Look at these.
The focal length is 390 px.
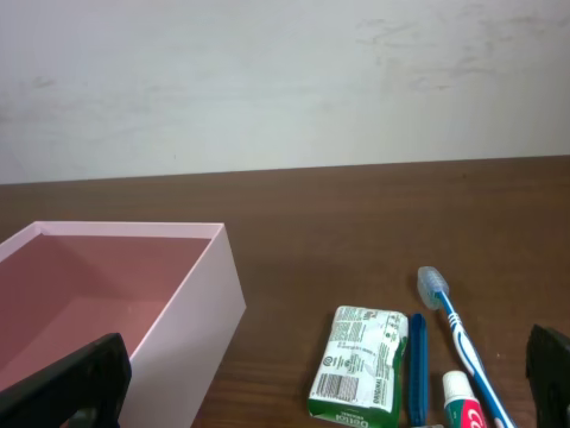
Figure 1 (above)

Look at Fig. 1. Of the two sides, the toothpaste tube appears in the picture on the right.
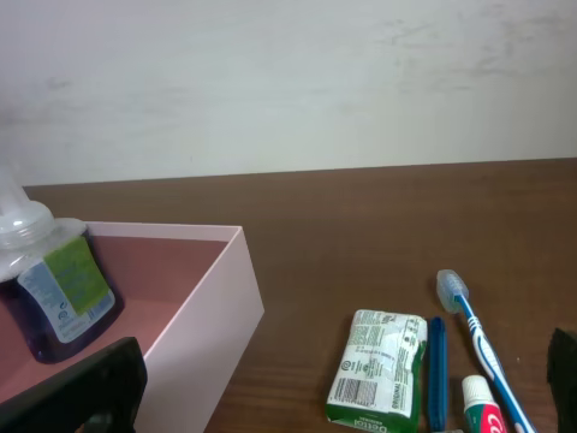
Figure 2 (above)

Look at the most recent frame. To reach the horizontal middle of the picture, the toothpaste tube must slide left.
